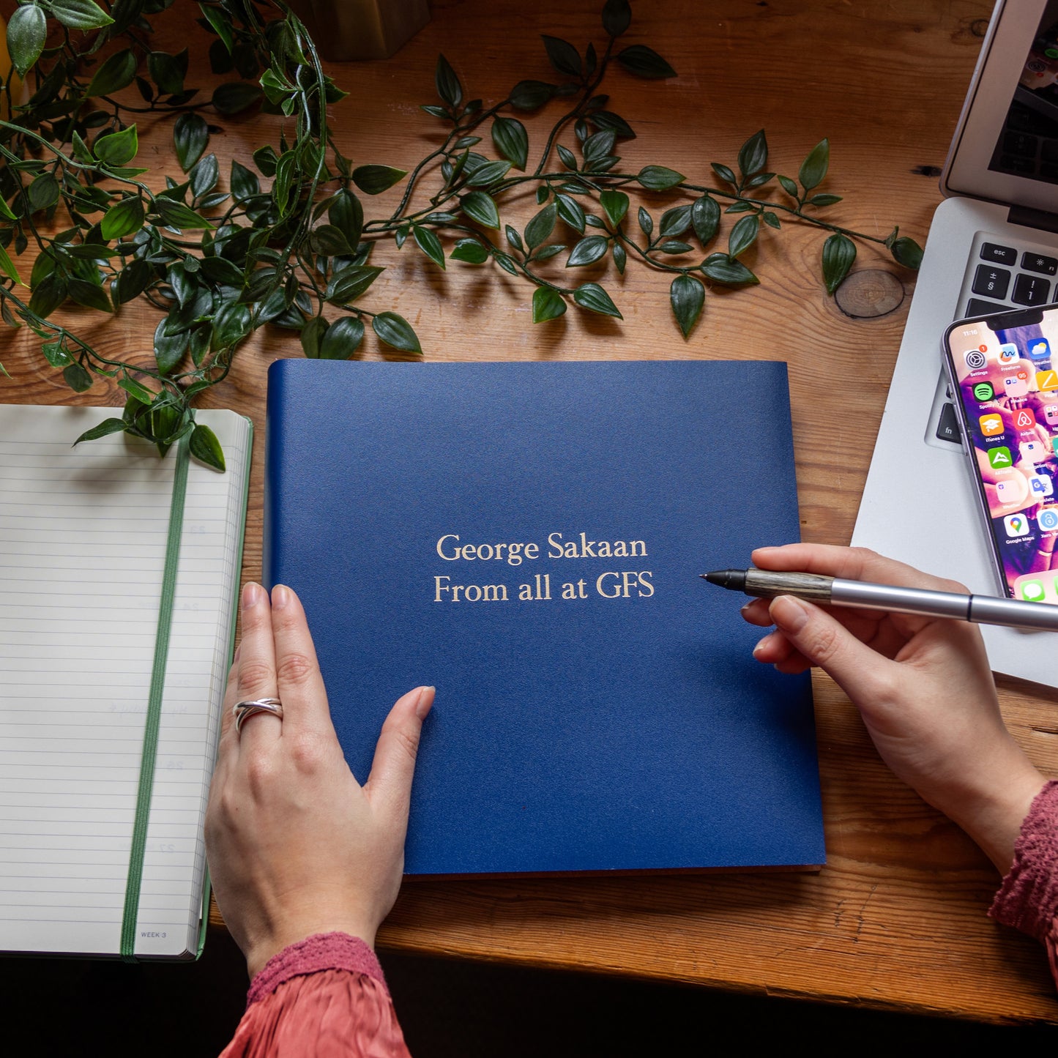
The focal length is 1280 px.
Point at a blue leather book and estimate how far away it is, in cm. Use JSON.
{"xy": [551, 601], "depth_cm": 59.8}
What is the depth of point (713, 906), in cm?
57.8
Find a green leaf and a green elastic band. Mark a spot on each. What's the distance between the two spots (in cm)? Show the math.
Green leaf: pixel (687, 302), depth: about 65.2 cm
Green elastic band: pixel (154, 708), depth: about 59.2 cm
Gap across the image: about 32.3 cm
Depth gap = 65.2 - 59.2 = 6.0 cm
Distance = sqrt(gap across the image^2 + depth gap^2) = sqrt(32.3^2 + 6.0^2) = 32.9 cm
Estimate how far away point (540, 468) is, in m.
0.617
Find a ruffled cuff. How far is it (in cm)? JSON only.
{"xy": [314, 962], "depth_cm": 52.9}
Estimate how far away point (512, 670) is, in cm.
59.0
